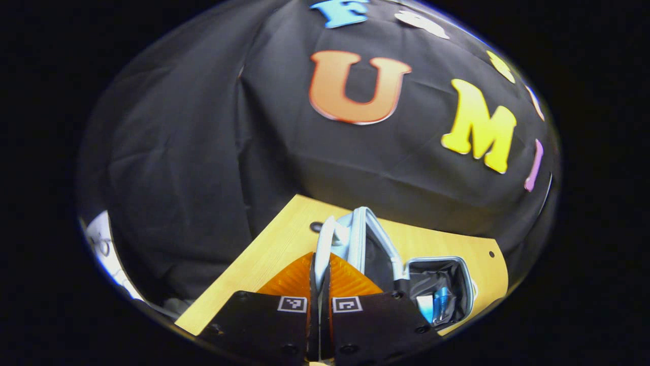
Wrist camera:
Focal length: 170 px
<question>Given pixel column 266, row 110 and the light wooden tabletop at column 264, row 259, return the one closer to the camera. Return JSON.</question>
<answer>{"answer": "light wooden tabletop at column 264, row 259"}</answer>
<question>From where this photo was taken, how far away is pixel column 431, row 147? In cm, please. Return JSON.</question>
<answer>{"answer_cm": 38.6}</answer>
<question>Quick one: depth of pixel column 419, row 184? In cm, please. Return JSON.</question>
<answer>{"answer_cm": 44.3}</answer>
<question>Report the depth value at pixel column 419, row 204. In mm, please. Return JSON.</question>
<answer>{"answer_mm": 473}</answer>
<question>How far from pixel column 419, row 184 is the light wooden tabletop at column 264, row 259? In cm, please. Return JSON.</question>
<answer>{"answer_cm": 49.5}</answer>
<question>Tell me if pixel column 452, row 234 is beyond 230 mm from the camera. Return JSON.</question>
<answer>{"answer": true}</answer>
